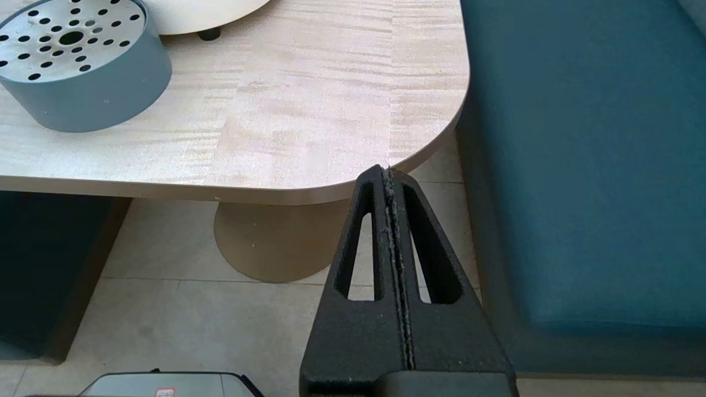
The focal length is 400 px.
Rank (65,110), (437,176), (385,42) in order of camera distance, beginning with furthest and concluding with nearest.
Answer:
(437,176), (385,42), (65,110)

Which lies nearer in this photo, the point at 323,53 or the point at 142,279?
the point at 323,53

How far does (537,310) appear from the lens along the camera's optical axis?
1.826 ft

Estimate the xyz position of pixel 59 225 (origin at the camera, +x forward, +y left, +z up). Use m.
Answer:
(0.806, 0.613, -0.056)

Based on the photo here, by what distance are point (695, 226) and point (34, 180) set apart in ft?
2.651

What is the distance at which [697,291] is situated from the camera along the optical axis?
0.537 metres

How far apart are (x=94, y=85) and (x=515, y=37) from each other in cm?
81.8

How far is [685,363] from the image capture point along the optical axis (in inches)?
26.82

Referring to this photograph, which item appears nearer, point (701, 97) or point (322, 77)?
point (322, 77)

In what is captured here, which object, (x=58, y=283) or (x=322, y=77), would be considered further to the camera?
(x=58, y=283)

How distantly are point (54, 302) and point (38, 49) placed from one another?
0.732 metres

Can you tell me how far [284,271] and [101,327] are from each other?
0.454 meters

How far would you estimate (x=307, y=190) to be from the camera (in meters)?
0.277

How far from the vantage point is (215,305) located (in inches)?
37.17

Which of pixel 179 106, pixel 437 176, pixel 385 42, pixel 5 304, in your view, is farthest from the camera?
pixel 437 176

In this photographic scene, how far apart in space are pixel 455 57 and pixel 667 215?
1.576ft

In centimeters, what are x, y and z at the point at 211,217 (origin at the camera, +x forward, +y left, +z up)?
(108.0, 39.2, -5.2)

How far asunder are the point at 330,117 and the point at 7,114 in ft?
0.915

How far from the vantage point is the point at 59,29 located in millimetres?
311

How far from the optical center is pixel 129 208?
1112mm

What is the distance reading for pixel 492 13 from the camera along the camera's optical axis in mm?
890

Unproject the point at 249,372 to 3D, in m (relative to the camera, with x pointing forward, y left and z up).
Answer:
(0.866, 0.231, -0.384)

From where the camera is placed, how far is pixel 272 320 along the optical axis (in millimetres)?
918
